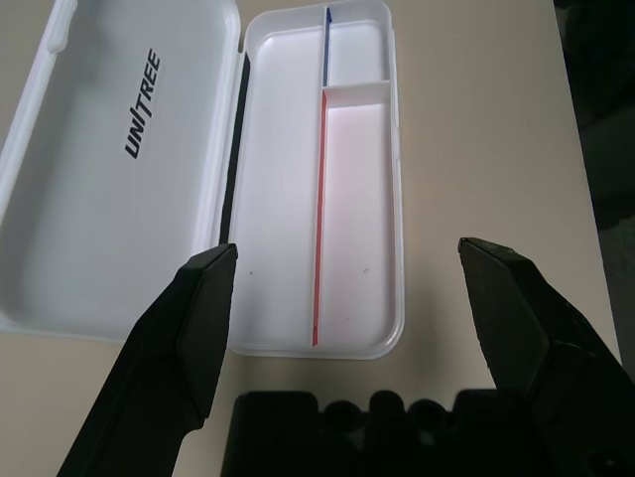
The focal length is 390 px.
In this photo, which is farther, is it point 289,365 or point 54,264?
point 289,365

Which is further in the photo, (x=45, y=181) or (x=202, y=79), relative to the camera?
(x=202, y=79)

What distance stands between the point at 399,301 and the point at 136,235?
11.4cm

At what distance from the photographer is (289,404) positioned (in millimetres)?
64

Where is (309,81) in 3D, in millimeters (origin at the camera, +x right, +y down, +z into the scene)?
(-5, -91, 224)

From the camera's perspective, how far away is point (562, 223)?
175 mm

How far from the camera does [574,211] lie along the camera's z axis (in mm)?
176

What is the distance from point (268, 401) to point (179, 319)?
3.2 cm

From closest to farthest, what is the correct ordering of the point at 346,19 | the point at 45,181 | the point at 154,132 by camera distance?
the point at 45,181 → the point at 154,132 → the point at 346,19

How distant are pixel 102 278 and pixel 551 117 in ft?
0.710

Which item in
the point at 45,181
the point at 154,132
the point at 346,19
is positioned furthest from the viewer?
the point at 346,19

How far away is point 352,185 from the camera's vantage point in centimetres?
19.8

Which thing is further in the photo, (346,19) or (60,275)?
(346,19)

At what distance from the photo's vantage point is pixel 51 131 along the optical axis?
4.92 inches

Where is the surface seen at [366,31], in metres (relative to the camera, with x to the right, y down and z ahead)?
(0.029, -0.124, 0.232)

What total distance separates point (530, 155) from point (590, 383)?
0.148 meters

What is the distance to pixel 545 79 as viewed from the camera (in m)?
0.204

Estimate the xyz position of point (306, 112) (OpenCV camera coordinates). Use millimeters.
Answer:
(-7, -70, 216)

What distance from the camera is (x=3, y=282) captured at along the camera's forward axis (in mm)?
111

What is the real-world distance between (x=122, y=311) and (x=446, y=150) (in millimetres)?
165

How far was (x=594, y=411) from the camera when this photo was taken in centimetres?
6.7

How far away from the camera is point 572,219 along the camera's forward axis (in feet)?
0.573

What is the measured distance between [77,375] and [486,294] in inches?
7.18
